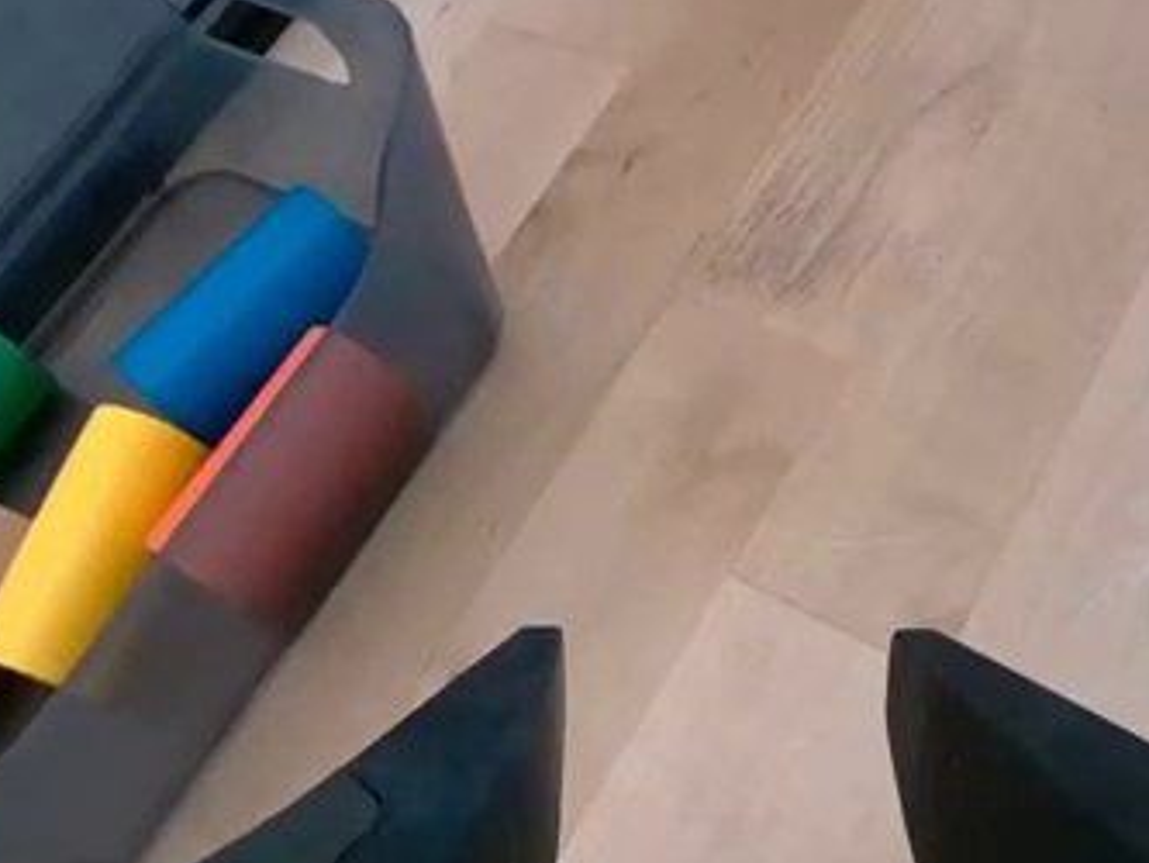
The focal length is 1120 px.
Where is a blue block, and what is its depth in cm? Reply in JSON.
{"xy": [201, 357], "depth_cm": 25.1}
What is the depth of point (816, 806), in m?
0.21
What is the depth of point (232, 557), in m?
0.22
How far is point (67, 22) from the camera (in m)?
0.28
